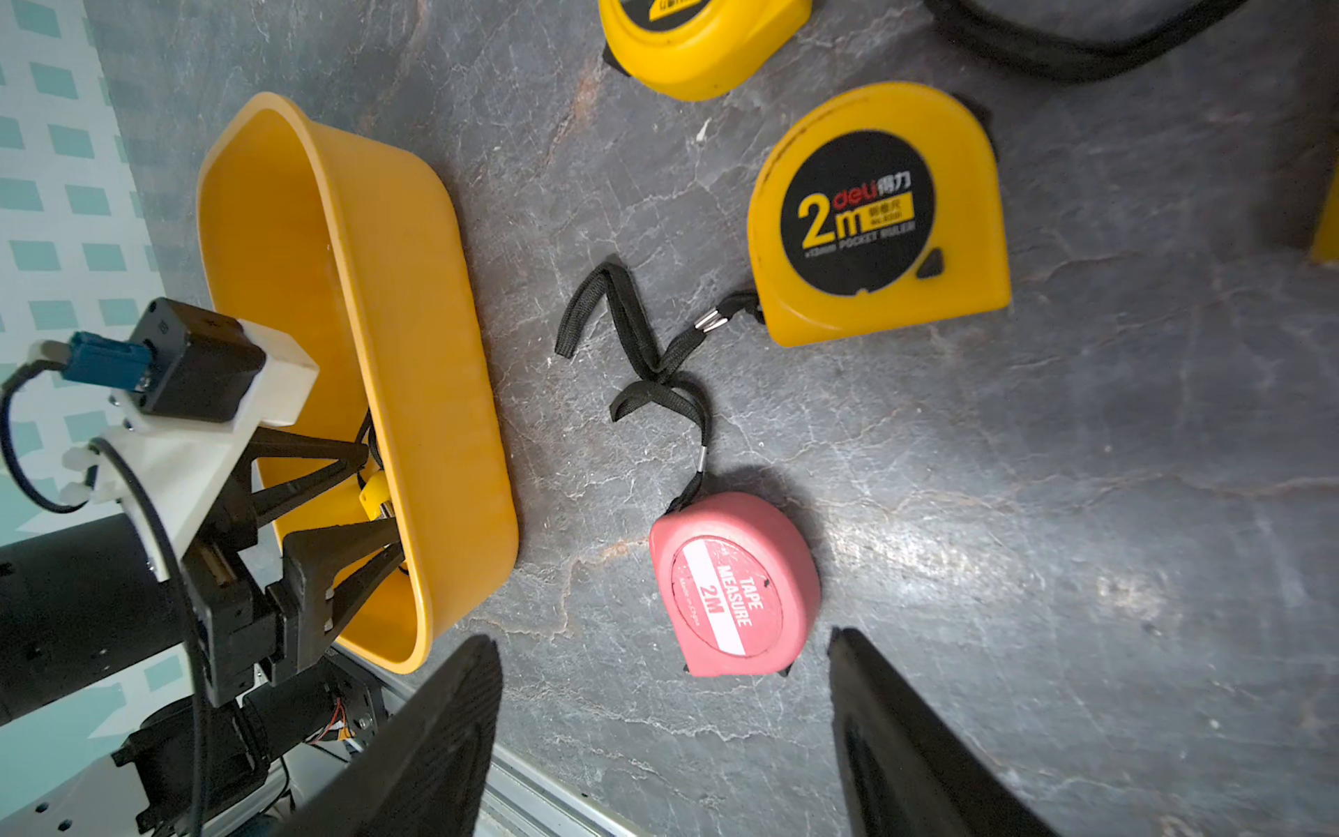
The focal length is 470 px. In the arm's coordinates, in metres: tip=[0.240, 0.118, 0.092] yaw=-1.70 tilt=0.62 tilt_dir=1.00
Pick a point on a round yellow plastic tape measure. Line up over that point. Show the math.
Round yellow plastic tape measure: pixel (876, 213)
Spot straight below the gripper: (788, 522)
Gap right in the picture ≈ 0.023 m
Gap up in the picture ≈ 0.089 m
Picture right, in the arm's axes = (cos(yaw), sin(yaw)) = (cos(-1.70), sin(-1.70)) = (-0.129, -0.992)
Picture up, in the arm's axes = (-sin(yaw), cos(yaw)) = (0.992, -0.129)
Move = gap right * picture right + gap up * picture up = 0.023 * (-0.129, -0.992) + 0.089 * (0.992, -0.129) = (0.085, -0.034) m
Target = tip + move = (0.240, 0.118) + (0.085, -0.034) = (0.325, 0.084) m
Length of the move = sqrt(0.085^2 + (-0.034)^2) = 0.092 m
Lined up before moving (within 0.02 m)? 0.092 >= 0.02, so no
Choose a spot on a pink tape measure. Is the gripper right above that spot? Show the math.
Pink tape measure: pixel (736, 577)
Spot straight below the gripper: (788, 522)
Gap right in the picture ≈ -0.014 m
Gap up in the picture ≈ -0.018 m
Picture right, in the arm's axes = (cos(yaw), sin(yaw)) = (cos(-1.70), sin(-1.70)) = (-0.129, -0.992)
Picture up, in the arm's axes = (-sin(yaw), cos(yaw)) = (0.992, -0.129)
Move = gap right * picture right + gap up * picture up = -0.014 * (-0.129, -0.992) + (-0.018) * (0.992, -0.129) = (-0.016, 0.016) m
Target = tip + move = (0.240, 0.118) + (-0.016, 0.016) = (0.224, 0.134) m
Length of the move = sqrt((-0.016)^2 + 0.016^2) = 0.023 m
Lined up (within 0.02 m)? 0.023 >= 0.02, so no
